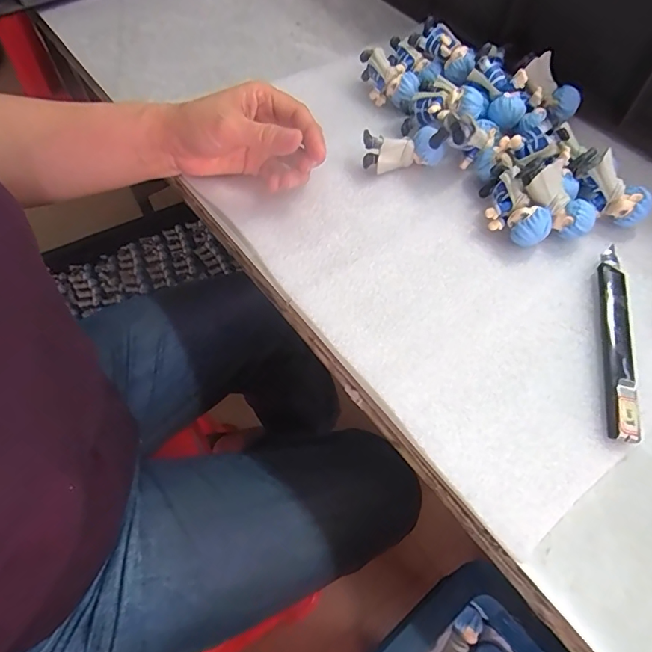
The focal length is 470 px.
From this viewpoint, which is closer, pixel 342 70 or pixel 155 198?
pixel 342 70

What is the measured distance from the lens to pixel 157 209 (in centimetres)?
135.3

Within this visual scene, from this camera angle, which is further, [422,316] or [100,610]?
[100,610]

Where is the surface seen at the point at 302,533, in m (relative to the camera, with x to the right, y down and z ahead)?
(-0.021, 0.182, 0.415)

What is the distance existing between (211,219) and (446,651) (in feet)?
1.307

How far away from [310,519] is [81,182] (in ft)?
1.103

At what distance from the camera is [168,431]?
0.525m

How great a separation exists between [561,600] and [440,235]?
9.00 inches

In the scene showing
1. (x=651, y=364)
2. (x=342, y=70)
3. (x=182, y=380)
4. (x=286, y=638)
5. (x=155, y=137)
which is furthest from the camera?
(x=286, y=638)

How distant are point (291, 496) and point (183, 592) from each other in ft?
0.378

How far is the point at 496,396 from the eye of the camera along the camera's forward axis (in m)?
0.275

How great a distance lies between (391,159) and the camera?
35.8 centimetres

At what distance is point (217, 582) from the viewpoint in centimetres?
38.8

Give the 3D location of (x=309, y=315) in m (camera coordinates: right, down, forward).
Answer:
(-0.011, -0.007, 0.304)

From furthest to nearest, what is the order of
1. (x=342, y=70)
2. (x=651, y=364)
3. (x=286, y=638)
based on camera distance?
(x=286, y=638), (x=342, y=70), (x=651, y=364)

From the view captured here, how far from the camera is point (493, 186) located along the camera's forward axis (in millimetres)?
347

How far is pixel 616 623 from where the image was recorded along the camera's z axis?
0.734 ft

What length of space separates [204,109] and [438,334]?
8.70 inches

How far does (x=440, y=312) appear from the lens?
305 millimetres

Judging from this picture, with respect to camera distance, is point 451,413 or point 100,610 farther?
point 100,610

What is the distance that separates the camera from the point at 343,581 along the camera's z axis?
914mm

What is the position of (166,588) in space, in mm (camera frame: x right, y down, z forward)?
(-129, 213, 384)

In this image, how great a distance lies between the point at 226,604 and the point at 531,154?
0.423 meters
